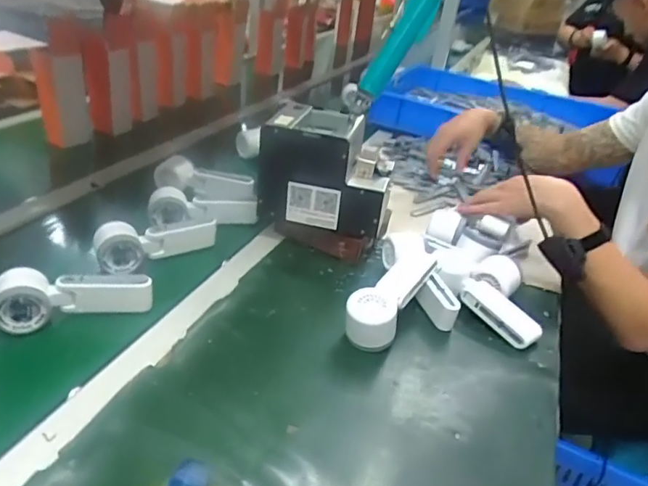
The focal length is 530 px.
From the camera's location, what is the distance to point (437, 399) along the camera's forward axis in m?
0.55

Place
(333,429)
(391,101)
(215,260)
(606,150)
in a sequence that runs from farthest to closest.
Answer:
(391,101) → (606,150) → (215,260) → (333,429)

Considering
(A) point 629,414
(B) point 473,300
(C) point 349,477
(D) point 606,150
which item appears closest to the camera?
(C) point 349,477

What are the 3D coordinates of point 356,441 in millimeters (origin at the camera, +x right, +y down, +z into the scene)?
(30, 187, 497)

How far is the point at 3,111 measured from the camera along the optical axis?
115.6cm

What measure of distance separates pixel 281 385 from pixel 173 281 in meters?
0.26

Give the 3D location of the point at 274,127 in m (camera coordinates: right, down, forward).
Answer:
(-0.064, -0.150, 0.680)

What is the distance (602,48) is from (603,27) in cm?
17.0

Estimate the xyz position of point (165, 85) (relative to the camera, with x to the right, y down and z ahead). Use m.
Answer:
(-0.393, -0.388, 1.283)

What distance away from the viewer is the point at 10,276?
564mm

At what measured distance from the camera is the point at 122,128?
107.8cm

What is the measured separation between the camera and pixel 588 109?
146.5 cm

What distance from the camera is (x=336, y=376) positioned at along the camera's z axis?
57.0cm

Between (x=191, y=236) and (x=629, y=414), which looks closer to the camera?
(x=191, y=236)

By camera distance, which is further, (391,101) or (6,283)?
(391,101)

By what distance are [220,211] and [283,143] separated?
0.17 meters

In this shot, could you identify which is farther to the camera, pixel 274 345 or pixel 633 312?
pixel 633 312

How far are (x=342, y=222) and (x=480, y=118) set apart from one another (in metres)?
0.39

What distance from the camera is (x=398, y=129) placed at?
1212 millimetres

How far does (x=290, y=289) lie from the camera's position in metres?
0.68

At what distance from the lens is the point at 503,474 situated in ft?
1.58

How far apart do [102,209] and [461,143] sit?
672mm

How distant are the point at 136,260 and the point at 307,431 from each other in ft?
1.06
